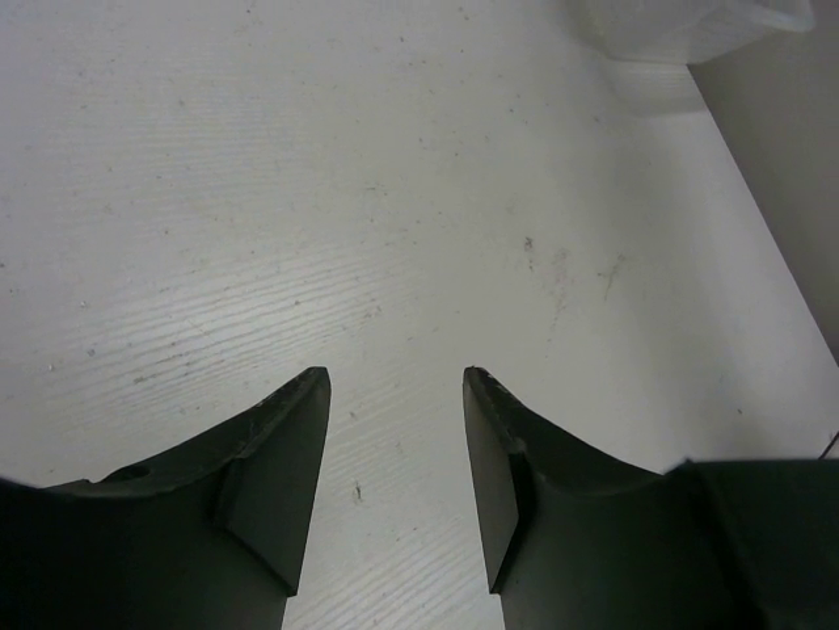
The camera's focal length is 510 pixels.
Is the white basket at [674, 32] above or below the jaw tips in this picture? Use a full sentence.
The white basket at [674, 32] appears above the jaw tips in the picture.
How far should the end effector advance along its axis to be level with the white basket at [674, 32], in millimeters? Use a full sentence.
Along where the gripper points, the separation between its tips and the white basket at [674, 32] is 382 millimeters.
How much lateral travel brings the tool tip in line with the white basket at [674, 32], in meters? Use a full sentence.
The horizontal offset in the image from the tool tip to the white basket at [674, 32] is 0.230 meters to the right.
